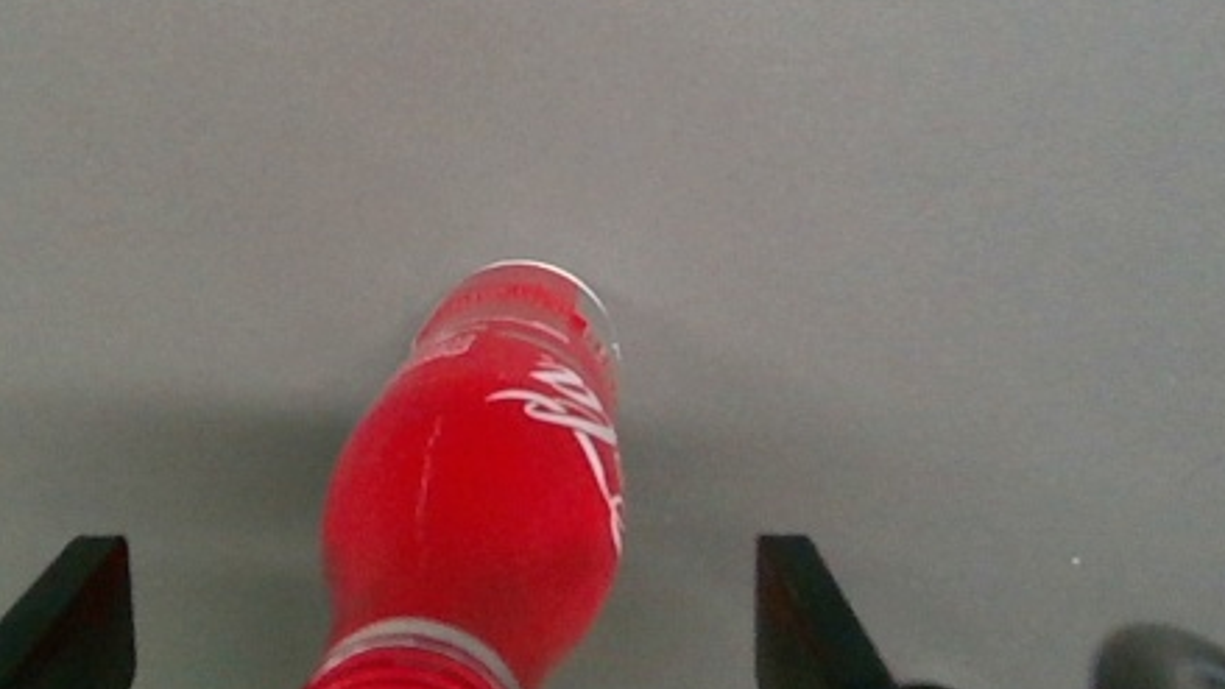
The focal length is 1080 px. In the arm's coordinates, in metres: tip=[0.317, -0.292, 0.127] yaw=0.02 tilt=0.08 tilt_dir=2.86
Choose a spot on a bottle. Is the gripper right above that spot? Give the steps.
Bottle: at (475, 486)
Going straight down, the gripper lands at: (430, 557)
Offset right in the image ≈ 0.007 m
Offset up in the image ≈ 0.013 m
Image right, in the arm's axes = (cos(yaw), sin(yaw)) = (cos(0.02), sin(0.02)) = (1.000, 0.020)
Image up, in the arm's axes = (-sin(yaw), cos(yaw)) = (-0.020, 1.000)
Move = offset right × image right + offset up × image up = 0.007 × (1.000, 0.020) + 0.013 × (-0.020, 1.000) = (0.007, 0.013) m
Goal = tip + move = (0.317, -0.292) + (0.007, 0.013) = (0.324, -0.279) m
Distance to move = √(0.007² + 0.013²) = 0.015 m
Lined up (within 0.02 m)? 0.015 < 0.02, so yes
